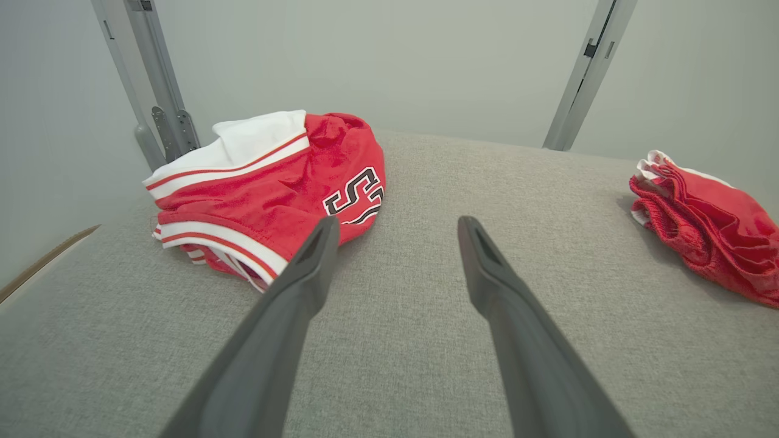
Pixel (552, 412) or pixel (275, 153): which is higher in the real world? pixel (552, 412)
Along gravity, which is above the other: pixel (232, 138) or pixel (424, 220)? pixel (232, 138)
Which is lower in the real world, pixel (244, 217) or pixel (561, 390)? pixel (244, 217)
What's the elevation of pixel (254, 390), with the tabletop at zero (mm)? 126 millimetres
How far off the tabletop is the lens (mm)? 192 millimetres
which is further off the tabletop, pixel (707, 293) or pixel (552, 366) pixel (552, 366)
